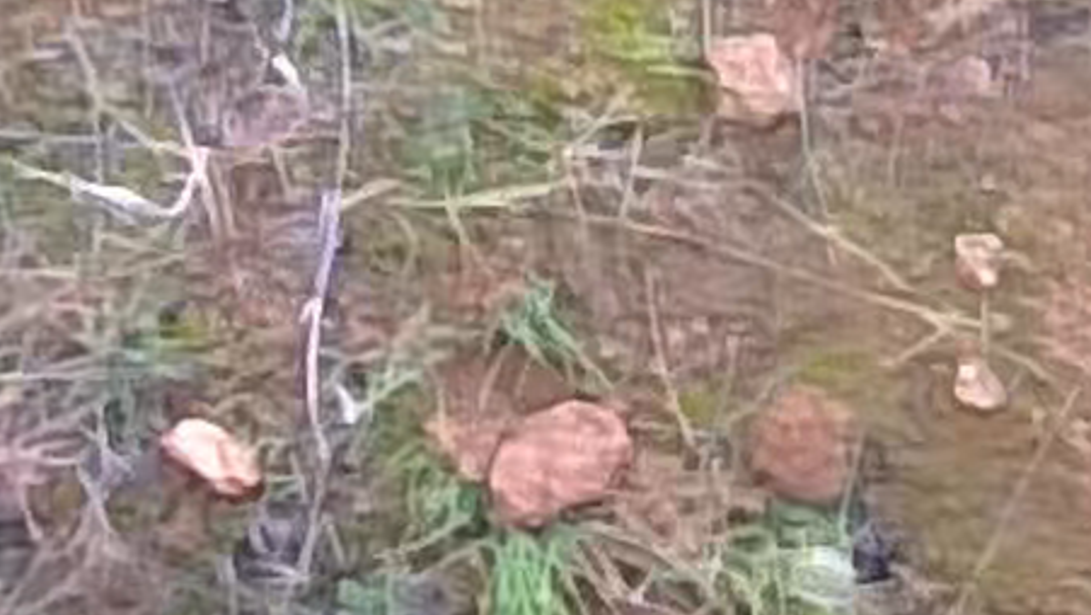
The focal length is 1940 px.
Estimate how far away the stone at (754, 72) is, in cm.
69.4
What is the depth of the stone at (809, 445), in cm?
70.5
